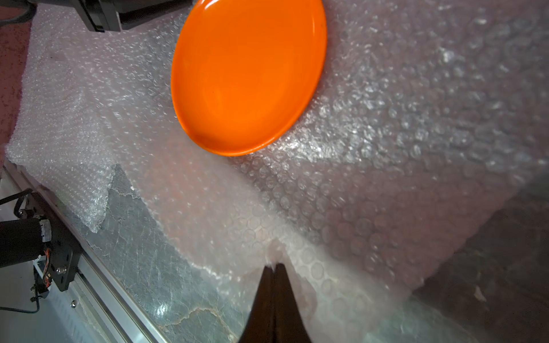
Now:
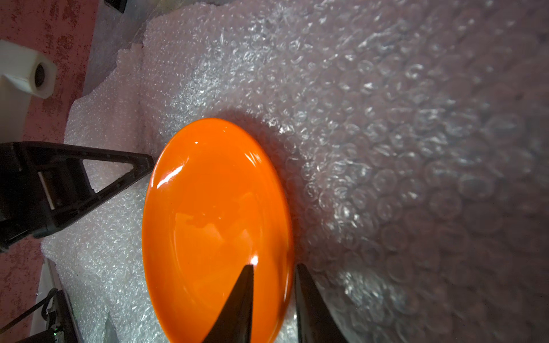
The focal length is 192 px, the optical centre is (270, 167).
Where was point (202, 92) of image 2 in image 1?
out of view
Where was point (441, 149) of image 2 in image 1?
out of view
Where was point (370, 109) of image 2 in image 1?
out of view
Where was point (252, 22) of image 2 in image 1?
out of view
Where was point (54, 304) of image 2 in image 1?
[29, 204]
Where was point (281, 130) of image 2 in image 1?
out of view
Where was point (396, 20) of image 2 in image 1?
out of view
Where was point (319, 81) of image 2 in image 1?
out of view
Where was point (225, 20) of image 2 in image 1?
out of view
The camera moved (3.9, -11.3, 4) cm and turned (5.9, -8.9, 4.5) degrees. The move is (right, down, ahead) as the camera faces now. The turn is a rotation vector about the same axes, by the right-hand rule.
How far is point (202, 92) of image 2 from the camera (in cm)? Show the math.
Match in image 1: out of view, so can't triangulate
Depth by eye ~ 17.4 cm
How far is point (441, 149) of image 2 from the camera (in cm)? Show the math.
Match in image 1: out of view, so can't triangulate
Depth by eye ~ 7.9 cm
